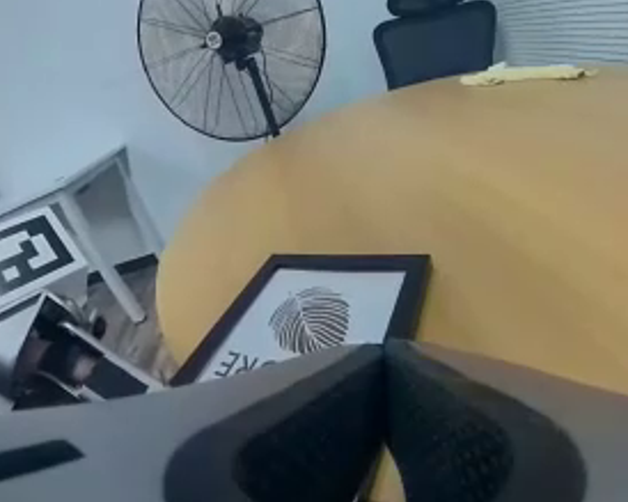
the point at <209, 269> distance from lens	38.7 cm.
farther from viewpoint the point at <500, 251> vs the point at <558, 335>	The point at <500, 251>.
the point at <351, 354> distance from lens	10.7 cm.
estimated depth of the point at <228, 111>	130.7 cm.
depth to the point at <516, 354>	18.2 cm.
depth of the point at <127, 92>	168.3 cm.
